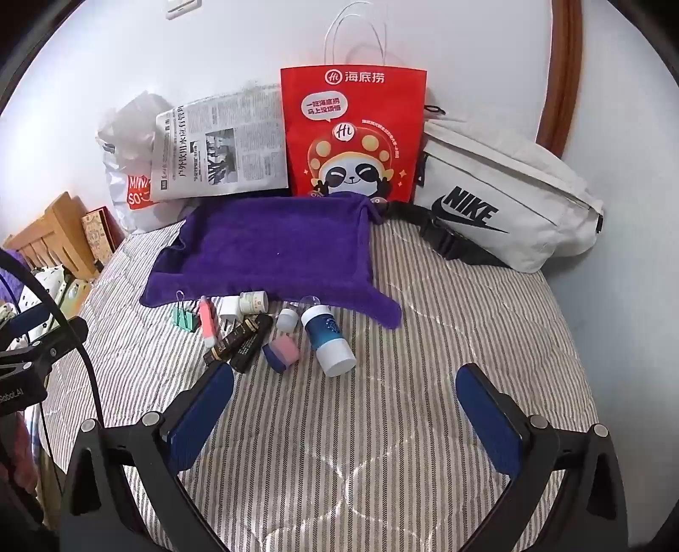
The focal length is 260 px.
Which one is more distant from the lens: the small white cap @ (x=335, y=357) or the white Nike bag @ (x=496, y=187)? white Nike bag
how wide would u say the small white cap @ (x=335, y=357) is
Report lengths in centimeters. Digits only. 3.4
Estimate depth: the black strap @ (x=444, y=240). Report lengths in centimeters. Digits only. 38.9
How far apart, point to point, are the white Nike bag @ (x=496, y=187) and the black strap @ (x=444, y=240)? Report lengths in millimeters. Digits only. 123
